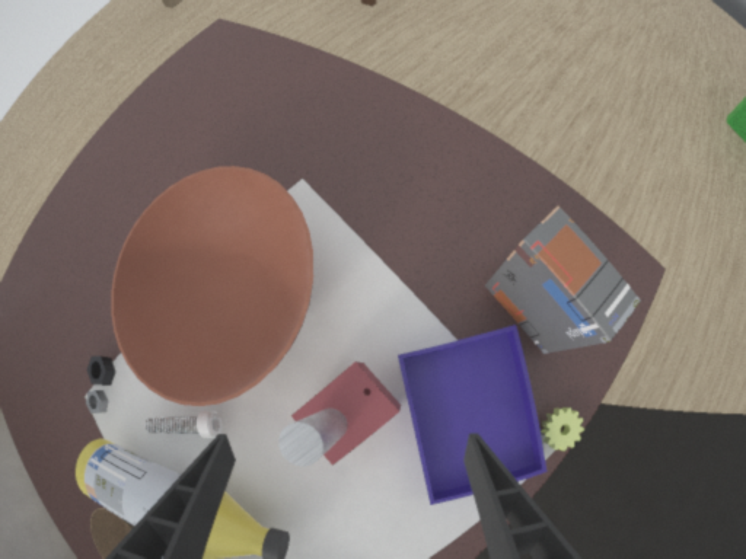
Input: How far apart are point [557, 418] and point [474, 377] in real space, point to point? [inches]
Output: 3.1 inches
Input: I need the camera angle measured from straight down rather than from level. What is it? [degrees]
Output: 16°
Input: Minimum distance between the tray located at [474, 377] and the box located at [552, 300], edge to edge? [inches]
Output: 0.3 inches
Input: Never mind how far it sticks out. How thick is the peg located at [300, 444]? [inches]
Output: 0.9 inches
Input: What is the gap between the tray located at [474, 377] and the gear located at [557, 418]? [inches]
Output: 0.3 inches
